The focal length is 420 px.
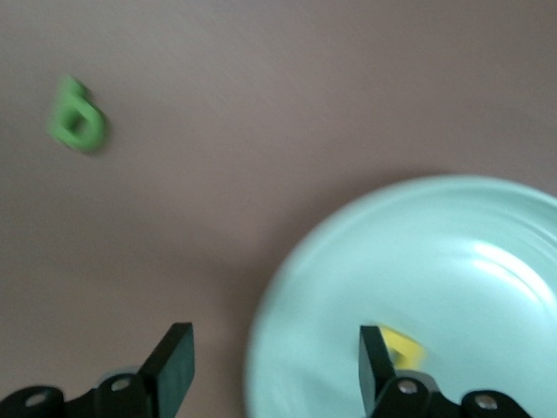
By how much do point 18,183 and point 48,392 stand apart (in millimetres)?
152

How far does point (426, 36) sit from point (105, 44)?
167mm

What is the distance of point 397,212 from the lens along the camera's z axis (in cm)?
19.9

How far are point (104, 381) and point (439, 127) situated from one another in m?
0.182

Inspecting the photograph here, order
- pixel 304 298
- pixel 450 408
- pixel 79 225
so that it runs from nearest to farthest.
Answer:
pixel 450 408 → pixel 304 298 → pixel 79 225

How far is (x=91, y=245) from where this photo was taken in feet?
0.752

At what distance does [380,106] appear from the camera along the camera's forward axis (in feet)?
0.687

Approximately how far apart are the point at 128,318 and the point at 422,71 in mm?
204

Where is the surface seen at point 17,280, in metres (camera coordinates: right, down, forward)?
(-0.141, 0.039, 0.235)

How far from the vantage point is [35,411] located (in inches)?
4.20

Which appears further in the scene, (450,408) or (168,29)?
(168,29)

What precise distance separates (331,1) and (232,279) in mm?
153

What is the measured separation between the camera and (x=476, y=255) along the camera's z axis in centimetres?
20.4

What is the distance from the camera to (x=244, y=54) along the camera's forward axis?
21.3cm

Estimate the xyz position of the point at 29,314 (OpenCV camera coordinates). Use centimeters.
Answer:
(-13.5, 5.7, 23.6)

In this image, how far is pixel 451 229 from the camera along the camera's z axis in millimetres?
203

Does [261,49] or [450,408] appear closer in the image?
[450,408]

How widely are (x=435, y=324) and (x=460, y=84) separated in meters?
0.124

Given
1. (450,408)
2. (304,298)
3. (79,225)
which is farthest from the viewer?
(79,225)

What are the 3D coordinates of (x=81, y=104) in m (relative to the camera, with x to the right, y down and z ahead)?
(-0.100, -0.053, 0.215)

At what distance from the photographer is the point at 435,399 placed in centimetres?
11.1

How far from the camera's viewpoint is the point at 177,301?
228 millimetres

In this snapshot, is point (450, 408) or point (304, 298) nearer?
point (450, 408)
